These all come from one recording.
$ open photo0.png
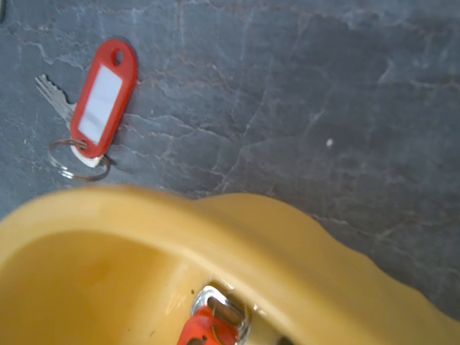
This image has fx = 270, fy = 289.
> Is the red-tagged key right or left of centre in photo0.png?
left
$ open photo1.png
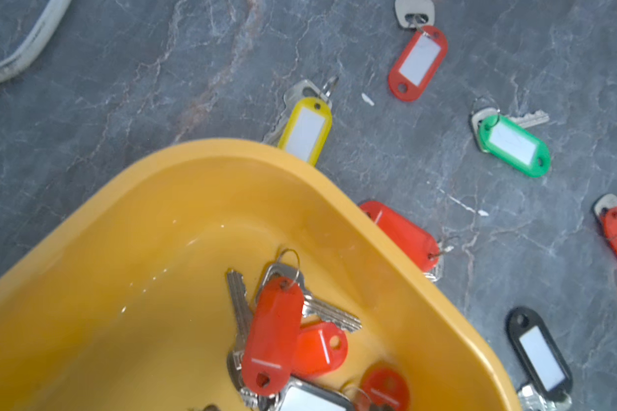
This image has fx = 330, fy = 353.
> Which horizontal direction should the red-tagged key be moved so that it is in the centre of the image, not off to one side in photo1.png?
left
